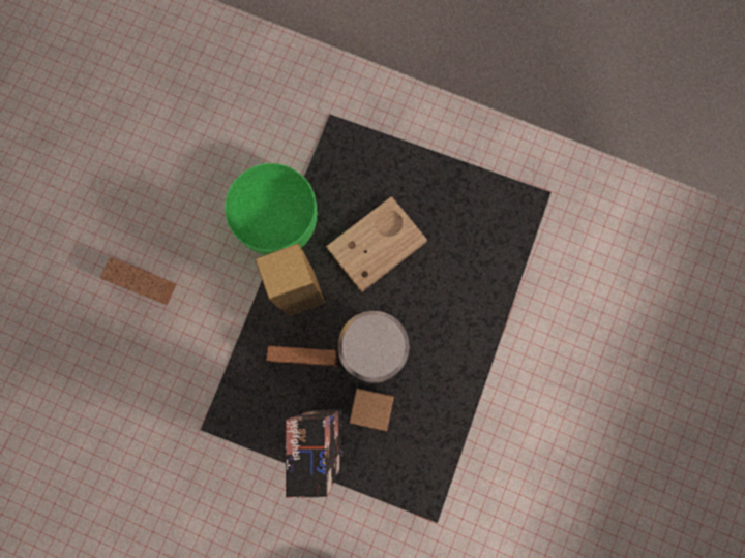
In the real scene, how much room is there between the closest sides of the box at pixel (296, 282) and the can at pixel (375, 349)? About 2 inches
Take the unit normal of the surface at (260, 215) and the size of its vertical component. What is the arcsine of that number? About 90°
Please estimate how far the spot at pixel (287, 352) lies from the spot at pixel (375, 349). About 5 inches
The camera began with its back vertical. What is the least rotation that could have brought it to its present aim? About 80°
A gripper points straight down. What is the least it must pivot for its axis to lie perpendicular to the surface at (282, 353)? About 0°
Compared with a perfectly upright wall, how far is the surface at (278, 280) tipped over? About 90°
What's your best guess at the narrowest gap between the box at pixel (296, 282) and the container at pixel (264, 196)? About 1 inch
